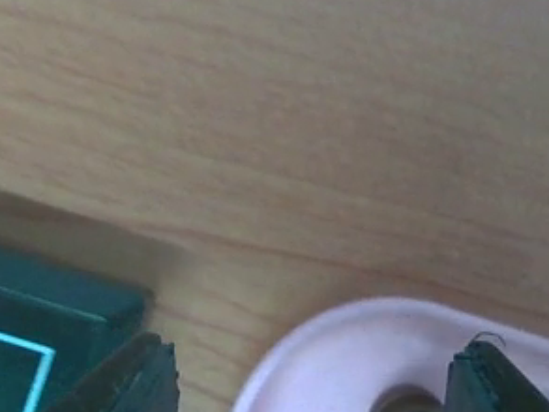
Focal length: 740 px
<question>the depth at pixel (491, 87)?</question>
<answer>Roughly 169 millimetres.</answer>
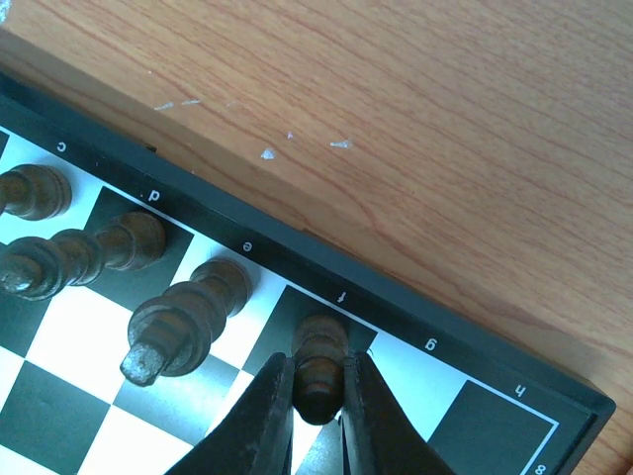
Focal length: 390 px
<question>the depth at pixel (171, 191)?</question>
<answer>Roughly 115 millimetres.</answer>
